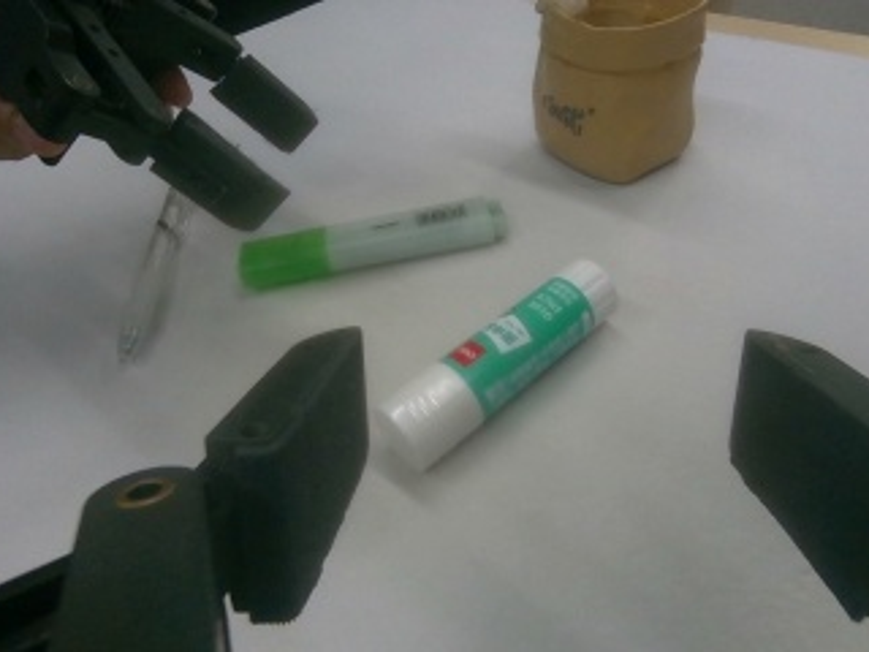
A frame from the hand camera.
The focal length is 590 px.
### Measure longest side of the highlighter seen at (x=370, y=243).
approximately 122 millimeters

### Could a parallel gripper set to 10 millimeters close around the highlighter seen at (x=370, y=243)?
no

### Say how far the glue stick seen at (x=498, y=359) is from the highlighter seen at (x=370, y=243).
approximately 106 millimeters

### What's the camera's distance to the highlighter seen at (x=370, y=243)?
approximately 268 millimeters

